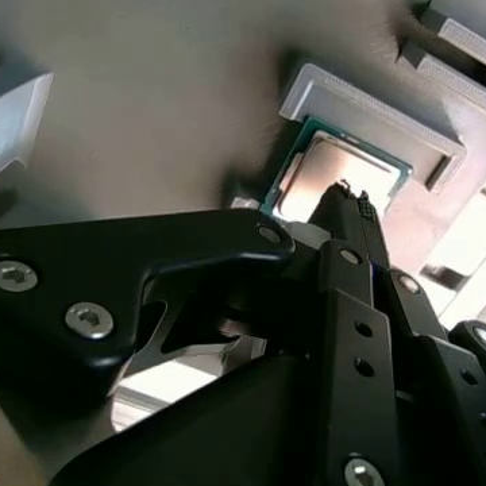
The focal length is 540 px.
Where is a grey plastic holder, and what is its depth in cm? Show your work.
Position in the image: (319, 95)
Edges: (290, 86), (455, 170)
Size in pixels = √((455 − 290)² + (170 − 86)²) = 185 px
Actual size ≈ 5.7 cm
Distance from the camera = focal length × actual size / size in pixels = 540 × 5.7 / 185 = 16.6 cm
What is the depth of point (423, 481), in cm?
7.6
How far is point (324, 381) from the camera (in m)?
0.078
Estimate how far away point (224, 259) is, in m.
0.102
